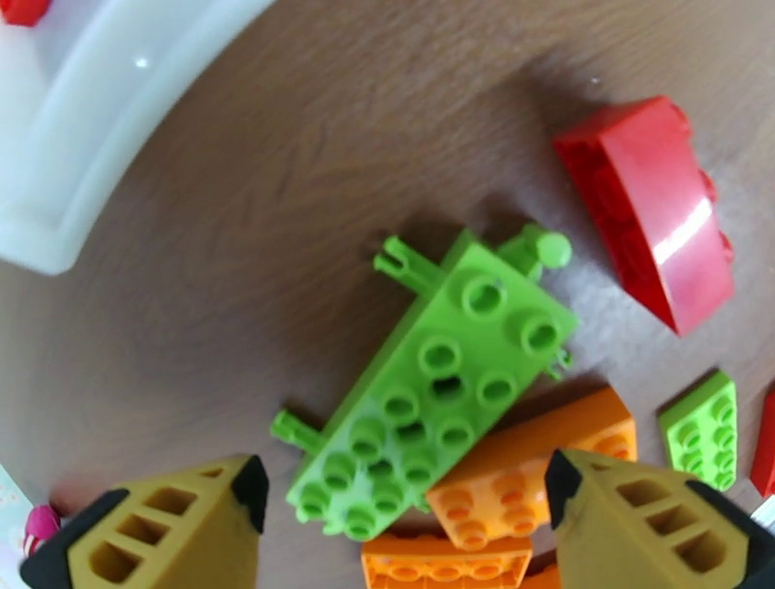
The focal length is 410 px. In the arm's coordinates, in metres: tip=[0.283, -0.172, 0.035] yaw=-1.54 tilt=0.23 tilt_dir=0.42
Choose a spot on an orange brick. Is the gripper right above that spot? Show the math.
Orange brick: pixel (490, 498)
Where the gripper would land: (408, 464)
Gap right in the image: about 0.024 m
Gap up in the image: about -0.016 m
Image right, in the arm's axes = (cos(yaw), sin(yaw)) = (cos(-1.54), sin(-1.54)) = (0.031, -1.000)
Image up, in the arm's axes = (-sin(yaw), cos(yaw)) = (1.000, 0.031)
Move = gap right * image right + gap up * image up = 0.024 * (0.031, -1.000) + (-0.016) * (1.000, 0.031) = (-0.015, -0.024) m
Goal = tip + move = (0.283, -0.172) + (-0.015, -0.024) = (0.268, -0.196) m
Length of the move = sqrt((-0.015)^2 + (-0.024)^2) = 0.028 m
Lined up (within 0.02 m)? 0.028 >= 0.02, so no
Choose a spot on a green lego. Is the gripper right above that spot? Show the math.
Green lego: pixel (480, 332)
Where the gripper would land: (408, 464)
Gap right in the image: about 0.014 m
Gap up in the image: about 0.038 m
Image right, in the arm's axes = (cos(yaw), sin(yaw)) = (cos(-1.54), sin(-1.54)) = (0.031, -1.000)
Image up, in the arm's axes = (-sin(yaw), cos(yaw)) = (1.000, 0.031)
Move = gap right * image right + gap up * image up = 0.014 * (0.031, -1.000) + 0.038 * (1.000, 0.031) = (0.038, -0.013) m
Goal = tip + move = (0.283, -0.172) + (0.038, -0.013) = (0.321, -0.185) m
Length of the move = sqrt(0.038^2 + (-0.013)^2) = 0.040 m
Lined up (within 0.02 m)? 0.040 >= 0.02, so no
